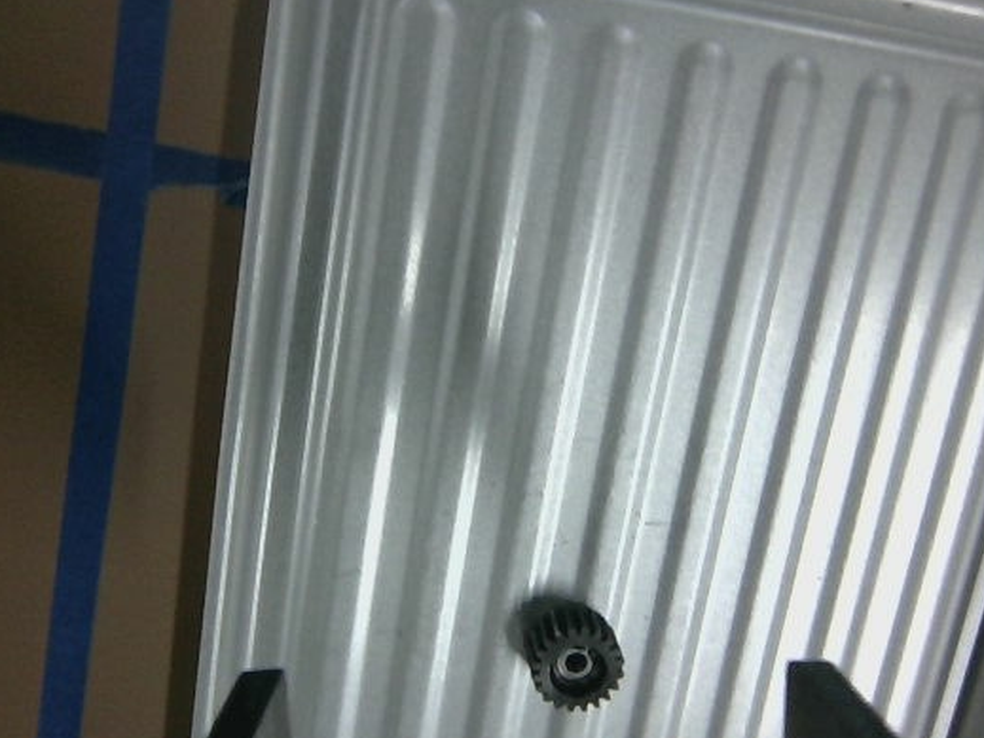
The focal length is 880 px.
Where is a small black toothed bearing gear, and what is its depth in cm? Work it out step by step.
Pixel: (573, 655)
Endpoints: (556, 603), (589, 702)
Span in the image = √((589 - 556)² + (702 - 603)²) = 104 px
Actual span ≈ 2.4 cm
Distance = focal length × actual span / span in the image = 880 × 2.4 / 104 = 20.3 cm
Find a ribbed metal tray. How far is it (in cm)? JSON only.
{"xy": [655, 281], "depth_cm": 19.7}
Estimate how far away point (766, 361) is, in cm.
20.3
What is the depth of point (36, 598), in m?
0.204
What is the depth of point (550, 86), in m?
0.187
